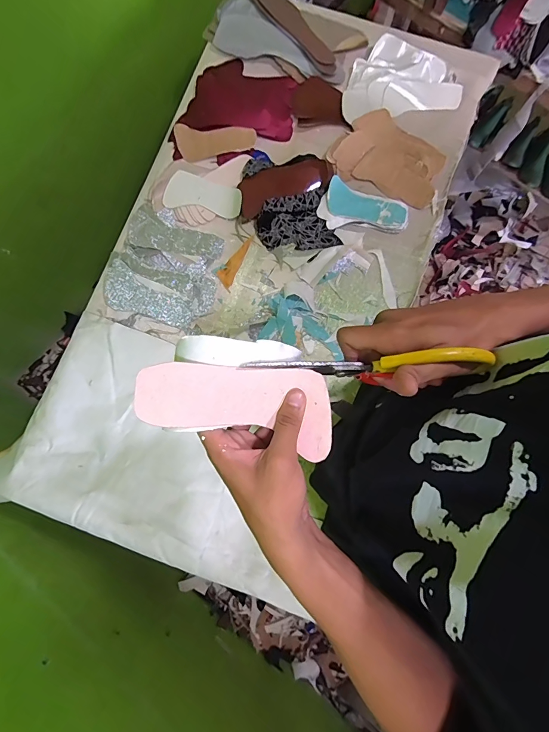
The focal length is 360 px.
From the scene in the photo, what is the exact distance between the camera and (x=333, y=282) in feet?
2.368

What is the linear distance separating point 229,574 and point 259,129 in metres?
0.864

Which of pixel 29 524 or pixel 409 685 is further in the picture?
pixel 29 524

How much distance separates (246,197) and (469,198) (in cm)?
132.5

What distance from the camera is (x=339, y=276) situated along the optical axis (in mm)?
723

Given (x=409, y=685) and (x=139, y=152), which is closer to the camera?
(x=409, y=685)

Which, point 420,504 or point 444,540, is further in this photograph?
point 420,504

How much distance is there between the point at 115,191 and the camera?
46.76 inches

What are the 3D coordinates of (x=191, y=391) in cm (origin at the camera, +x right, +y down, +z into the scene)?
(-6.6, 2.1, 28.6)

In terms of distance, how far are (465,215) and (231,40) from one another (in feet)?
3.981

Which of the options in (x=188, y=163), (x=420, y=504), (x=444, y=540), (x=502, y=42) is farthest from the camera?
(x=502, y=42)

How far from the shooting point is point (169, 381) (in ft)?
0.921

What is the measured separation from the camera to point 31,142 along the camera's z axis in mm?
908

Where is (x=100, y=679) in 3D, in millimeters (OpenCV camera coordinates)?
(-334, 601, 689)

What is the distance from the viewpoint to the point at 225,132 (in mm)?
744

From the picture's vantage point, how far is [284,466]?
268mm

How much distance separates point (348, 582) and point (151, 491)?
0.459m

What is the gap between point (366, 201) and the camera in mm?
725

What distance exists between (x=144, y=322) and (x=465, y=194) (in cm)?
156.4

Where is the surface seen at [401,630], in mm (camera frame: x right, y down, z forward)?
(104, 218, 295)

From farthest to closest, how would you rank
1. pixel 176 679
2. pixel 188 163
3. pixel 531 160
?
pixel 531 160
pixel 176 679
pixel 188 163

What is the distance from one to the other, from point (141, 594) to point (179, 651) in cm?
16.9

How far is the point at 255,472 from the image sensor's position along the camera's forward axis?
27.6 centimetres
